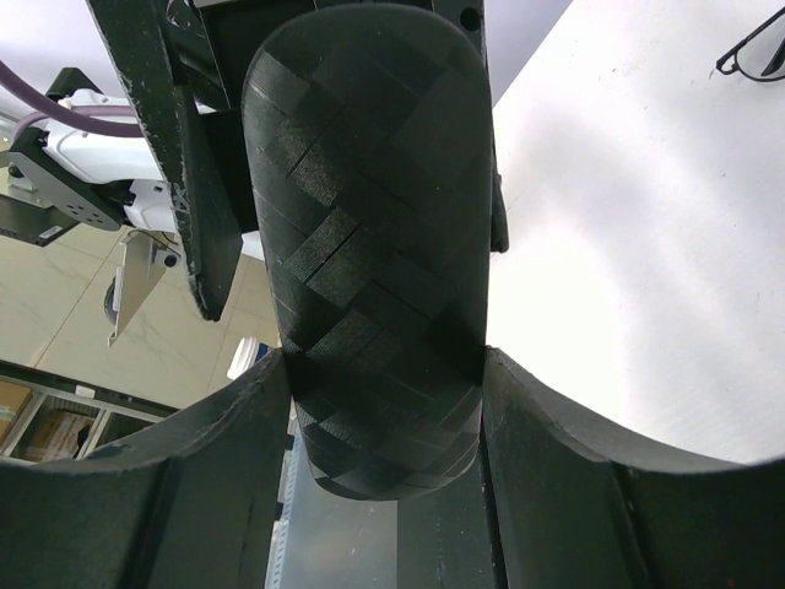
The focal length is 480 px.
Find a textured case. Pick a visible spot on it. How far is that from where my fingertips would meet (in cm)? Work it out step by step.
Where the fingertips would meet: pixel (389, 357), depth ≈ 14.9 cm
Textured case: pixel (366, 98), depth ≈ 10.4 cm
Ahead = object depth - fingertip depth = 10.4 - 14.9 = -4.5 cm
Right of the fingertips ≈ -0.5 cm
Down from the fingertips ≈ -6.2 cm
Total distance = √(ahead² + right² + down²) = √((-4.5)² + (-0.5)² + (-6.2)²) = 7.7 cm
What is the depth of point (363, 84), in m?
0.10
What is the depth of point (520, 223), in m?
0.47
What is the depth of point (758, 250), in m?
0.25
